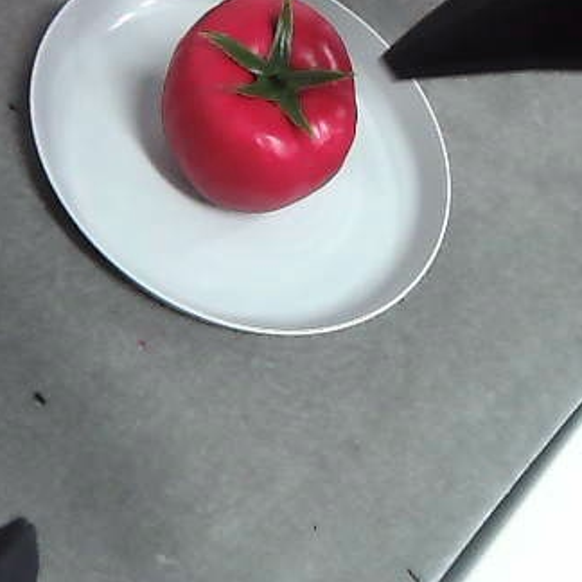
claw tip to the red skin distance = 21.1cm.
